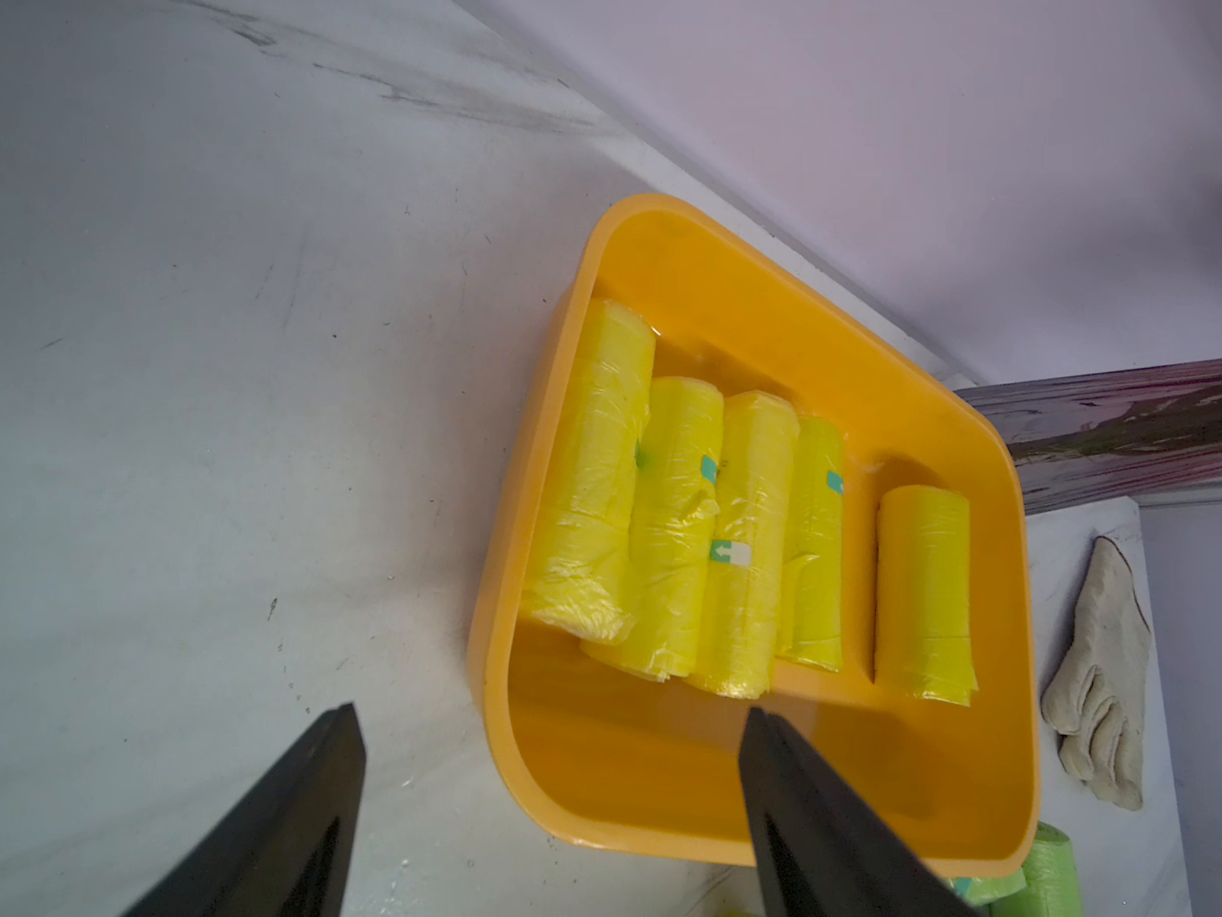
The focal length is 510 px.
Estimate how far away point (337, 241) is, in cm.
23.0
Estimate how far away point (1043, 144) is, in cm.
32.8
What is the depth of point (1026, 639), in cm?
31.8
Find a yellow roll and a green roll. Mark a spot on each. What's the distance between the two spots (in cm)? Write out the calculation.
Yellow roll: pixel (580, 542), depth ≈ 20.0 cm
Green roll: pixel (1059, 873), depth ≈ 34.3 cm
Difference in the image plane ≈ 39.7 cm
Depth difference = 34.3 − 20.0 = 14.3 cm
Straight-line distance = √(difference in the image plane² + depth difference²) = √(39.7² + 14.3²) = 42.2 cm
